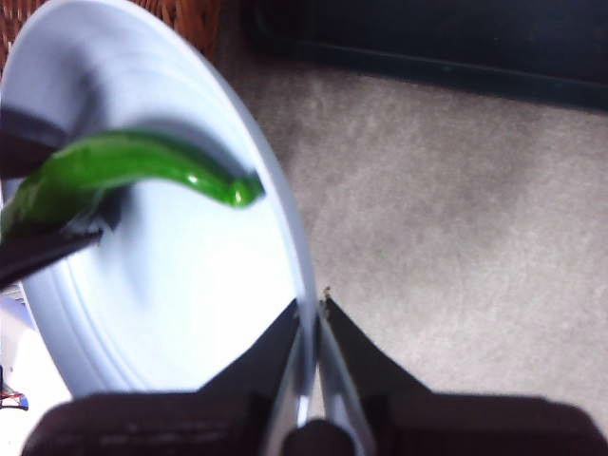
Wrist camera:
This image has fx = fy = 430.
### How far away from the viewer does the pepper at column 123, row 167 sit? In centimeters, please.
Around 15.2cm.

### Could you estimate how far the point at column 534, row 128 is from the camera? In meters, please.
Around 0.197m.

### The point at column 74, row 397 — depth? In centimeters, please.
Around 19.6cm.

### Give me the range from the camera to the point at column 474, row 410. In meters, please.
Around 0.056m.

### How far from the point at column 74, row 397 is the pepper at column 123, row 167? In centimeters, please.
Around 11.6cm.

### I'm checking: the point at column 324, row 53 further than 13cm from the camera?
Yes.

